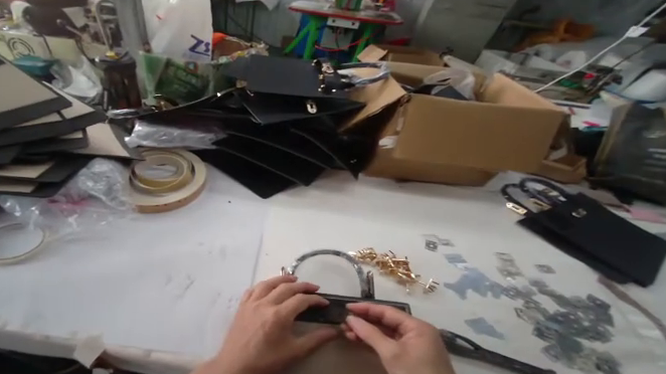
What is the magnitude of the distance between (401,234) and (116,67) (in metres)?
0.78

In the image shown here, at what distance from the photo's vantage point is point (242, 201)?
0.59m

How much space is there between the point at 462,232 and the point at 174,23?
3.065 ft

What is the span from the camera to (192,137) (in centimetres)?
65.1

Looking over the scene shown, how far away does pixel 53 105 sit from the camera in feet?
1.44

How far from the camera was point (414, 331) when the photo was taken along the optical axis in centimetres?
36.3

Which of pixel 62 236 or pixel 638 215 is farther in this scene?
pixel 638 215

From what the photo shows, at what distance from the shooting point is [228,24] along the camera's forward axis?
4.20 meters

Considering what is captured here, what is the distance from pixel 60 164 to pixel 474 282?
0.73 m

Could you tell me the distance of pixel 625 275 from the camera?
2.369 feet

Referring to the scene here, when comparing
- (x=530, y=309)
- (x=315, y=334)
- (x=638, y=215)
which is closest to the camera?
(x=315, y=334)

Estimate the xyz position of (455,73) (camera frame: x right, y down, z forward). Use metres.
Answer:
(0.295, -0.384, 0.907)

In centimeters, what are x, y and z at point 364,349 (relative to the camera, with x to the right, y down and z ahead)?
(3.6, 26.6, 39.8)

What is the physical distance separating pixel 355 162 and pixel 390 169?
8.4 centimetres

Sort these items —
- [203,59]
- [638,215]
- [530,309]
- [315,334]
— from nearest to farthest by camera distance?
[315,334]
[530,309]
[203,59]
[638,215]

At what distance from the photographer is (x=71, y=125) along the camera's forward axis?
0.46 m

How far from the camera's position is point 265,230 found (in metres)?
0.54

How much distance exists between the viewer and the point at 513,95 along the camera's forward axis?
2.886ft

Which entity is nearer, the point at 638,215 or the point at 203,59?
the point at 203,59

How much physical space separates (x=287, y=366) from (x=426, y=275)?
306 mm

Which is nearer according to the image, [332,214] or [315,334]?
[315,334]

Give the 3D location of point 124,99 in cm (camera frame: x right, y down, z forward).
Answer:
(-53.1, -30.2, 72.5)

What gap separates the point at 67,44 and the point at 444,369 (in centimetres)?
121.8
